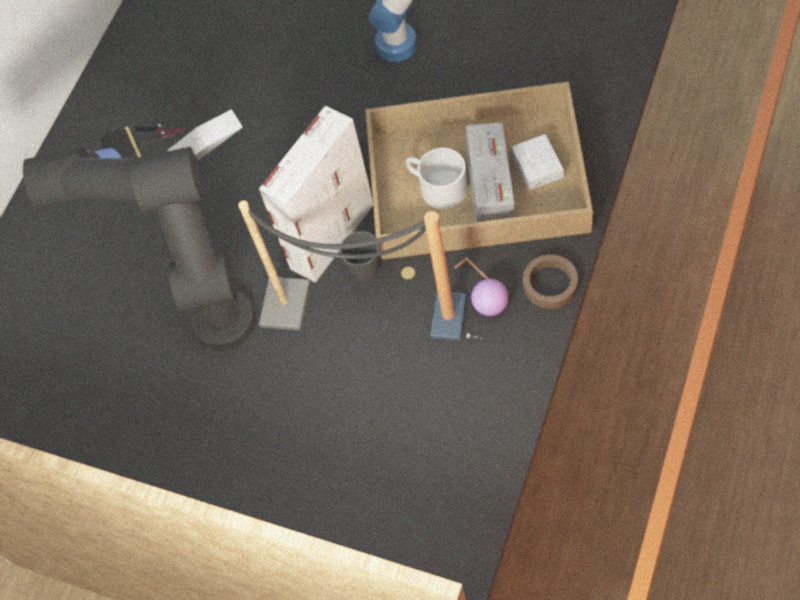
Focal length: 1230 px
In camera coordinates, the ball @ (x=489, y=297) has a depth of 2.20 m.
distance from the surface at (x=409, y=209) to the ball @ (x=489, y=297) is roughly 0.29 m
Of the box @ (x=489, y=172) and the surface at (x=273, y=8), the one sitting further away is the surface at (x=273, y=8).
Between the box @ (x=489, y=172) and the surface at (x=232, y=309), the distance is 0.54 m.
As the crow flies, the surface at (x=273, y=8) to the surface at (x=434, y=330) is 0.88 m.
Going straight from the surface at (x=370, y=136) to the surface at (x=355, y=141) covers 0.19 m.
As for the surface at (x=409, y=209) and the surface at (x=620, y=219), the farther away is the surface at (x=620, y=219).
